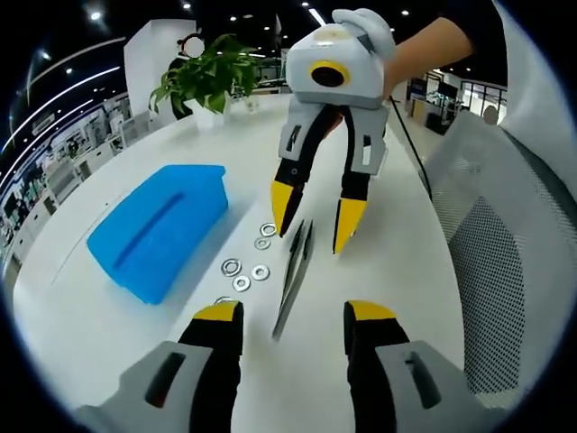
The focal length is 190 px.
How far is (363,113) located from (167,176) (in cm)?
26.4

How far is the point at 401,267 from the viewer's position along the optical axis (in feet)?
0.504

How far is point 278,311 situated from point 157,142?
2.520ft

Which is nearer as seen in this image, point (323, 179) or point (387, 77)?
point (387, 77)

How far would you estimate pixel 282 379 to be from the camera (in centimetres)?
9.2

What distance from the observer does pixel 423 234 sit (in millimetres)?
181

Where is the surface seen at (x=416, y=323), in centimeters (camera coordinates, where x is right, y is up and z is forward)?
(9.9, -8.5, 11.1)

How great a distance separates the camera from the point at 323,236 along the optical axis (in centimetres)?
19.0

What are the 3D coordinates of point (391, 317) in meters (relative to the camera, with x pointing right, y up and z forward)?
(0.050, -0.050, 0.077)

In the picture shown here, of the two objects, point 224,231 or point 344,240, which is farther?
point 224,231

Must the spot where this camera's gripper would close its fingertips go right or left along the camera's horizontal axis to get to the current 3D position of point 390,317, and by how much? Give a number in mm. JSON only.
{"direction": "right", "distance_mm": 46}

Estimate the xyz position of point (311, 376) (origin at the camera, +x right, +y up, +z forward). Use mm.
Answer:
(13, -106, 93)

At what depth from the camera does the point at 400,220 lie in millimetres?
201

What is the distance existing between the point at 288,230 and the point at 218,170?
105 millimetres

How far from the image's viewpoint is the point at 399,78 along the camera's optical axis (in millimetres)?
136

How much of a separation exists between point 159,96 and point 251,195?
1.704 feet

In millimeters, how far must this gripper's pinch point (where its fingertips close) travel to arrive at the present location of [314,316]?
24

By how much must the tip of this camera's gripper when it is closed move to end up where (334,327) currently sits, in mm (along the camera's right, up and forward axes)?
(27, -23, 4)

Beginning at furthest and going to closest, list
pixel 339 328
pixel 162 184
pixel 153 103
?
pixel 153 103 → pixel 162 184 → pixel 339 328

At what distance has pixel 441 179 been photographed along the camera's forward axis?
0.843 ft

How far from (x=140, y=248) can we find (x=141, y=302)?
0.078 metres

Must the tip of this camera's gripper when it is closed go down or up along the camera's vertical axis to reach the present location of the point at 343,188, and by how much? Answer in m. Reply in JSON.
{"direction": "up", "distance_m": 0.080}

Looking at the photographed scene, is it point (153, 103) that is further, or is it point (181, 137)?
point (181, 137)

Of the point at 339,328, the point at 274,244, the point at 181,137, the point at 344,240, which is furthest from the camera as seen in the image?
the point at 181,137

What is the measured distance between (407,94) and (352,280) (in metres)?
6.784

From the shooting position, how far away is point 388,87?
0.140 metres

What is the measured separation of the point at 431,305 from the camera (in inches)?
4.69
